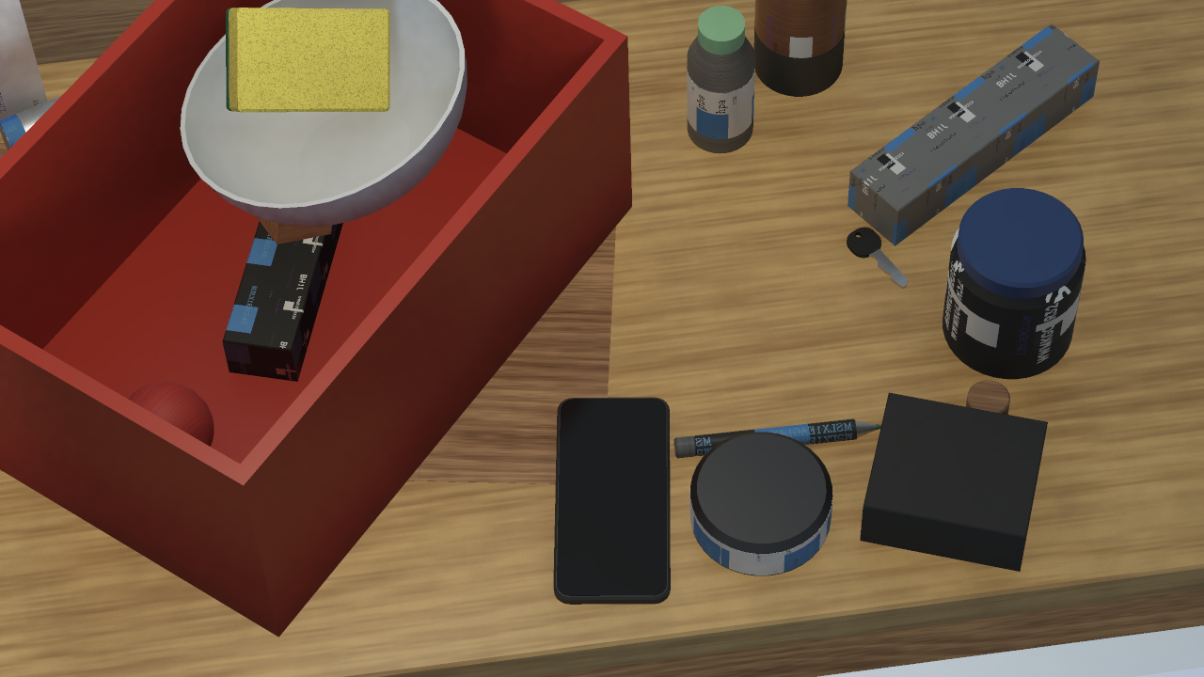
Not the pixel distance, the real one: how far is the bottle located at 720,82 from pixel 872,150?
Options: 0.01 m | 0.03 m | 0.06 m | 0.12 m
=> 0.12 m
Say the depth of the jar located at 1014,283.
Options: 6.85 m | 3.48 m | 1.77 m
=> 1.77 m
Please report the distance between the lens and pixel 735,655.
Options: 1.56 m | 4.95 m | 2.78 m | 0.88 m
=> 2.78 m
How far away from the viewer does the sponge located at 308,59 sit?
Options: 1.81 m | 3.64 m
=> 1.81 m
